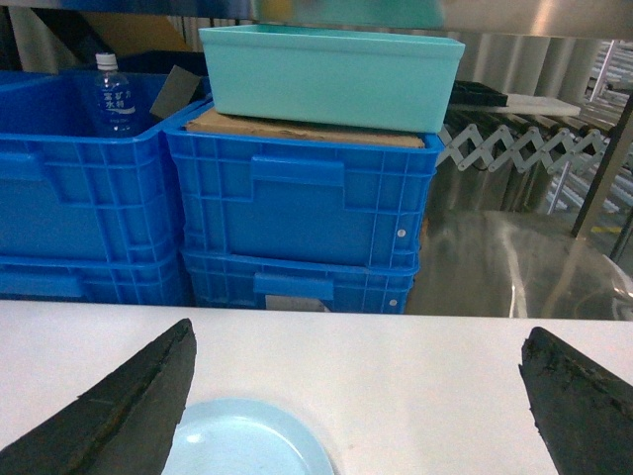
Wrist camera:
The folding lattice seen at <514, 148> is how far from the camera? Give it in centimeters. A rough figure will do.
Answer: 116cm.
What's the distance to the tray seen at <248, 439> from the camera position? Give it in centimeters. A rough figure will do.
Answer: 34cm.
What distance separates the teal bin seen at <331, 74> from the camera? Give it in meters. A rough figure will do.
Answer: 0.47m.
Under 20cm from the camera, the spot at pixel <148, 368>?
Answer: Yes.
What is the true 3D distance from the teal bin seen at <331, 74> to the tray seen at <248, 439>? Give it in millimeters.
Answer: 401mm.
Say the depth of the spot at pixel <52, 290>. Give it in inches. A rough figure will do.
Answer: 19in.
